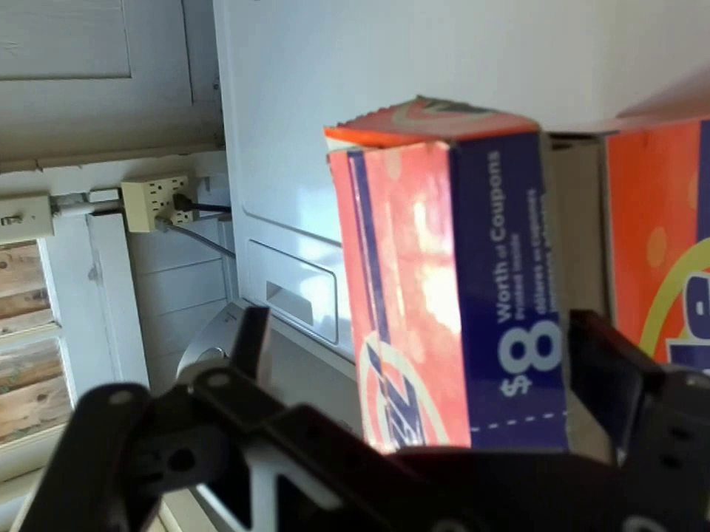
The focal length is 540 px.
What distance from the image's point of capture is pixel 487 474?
0.09 m

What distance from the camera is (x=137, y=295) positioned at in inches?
36.85

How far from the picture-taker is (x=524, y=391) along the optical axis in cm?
16.2

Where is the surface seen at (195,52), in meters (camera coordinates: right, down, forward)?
(-0.281, -0.376, 0.937)

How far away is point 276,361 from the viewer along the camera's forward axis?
0.69m

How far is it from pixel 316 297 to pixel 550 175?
1.791 ft

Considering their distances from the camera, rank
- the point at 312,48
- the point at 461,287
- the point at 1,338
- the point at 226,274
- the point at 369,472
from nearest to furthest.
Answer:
the point at 369,472 < the point at 461,287 < the point at 312,48 < the point at 1,338 < the point at 226,274

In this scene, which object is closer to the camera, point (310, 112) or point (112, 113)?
point (310, 112)

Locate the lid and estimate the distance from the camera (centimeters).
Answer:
(507, 259), 15.2 centimeters

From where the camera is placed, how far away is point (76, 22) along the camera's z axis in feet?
2.67

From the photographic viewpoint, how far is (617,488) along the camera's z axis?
7.9 cm

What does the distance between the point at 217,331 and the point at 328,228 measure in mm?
264

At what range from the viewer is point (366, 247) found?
19.3 centimetres

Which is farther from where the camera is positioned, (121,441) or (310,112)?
(310,112)

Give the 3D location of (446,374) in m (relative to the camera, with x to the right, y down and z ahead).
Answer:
(0.027, 0.033, 0.167)

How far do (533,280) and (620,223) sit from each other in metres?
0.06

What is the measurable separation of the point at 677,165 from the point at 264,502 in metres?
0.19

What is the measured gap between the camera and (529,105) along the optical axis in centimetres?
40.4
